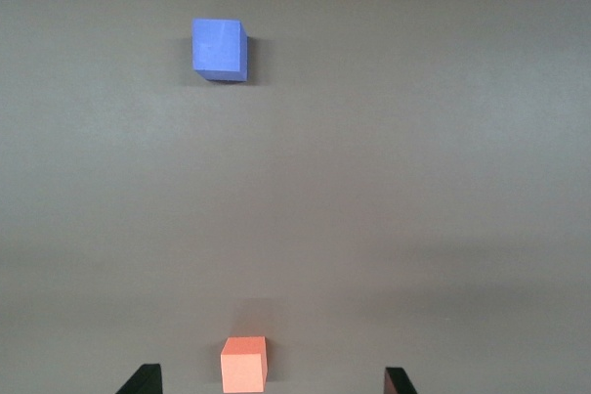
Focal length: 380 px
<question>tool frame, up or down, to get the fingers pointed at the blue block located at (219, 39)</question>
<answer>up</answer>
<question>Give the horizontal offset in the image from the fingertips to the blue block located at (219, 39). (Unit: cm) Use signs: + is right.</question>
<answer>-8.8</answer>
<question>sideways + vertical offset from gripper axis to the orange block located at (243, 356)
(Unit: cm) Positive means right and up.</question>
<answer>[-7.1, -16.4]</answer>
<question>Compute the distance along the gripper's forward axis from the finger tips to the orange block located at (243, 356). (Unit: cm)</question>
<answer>38.1</answer>
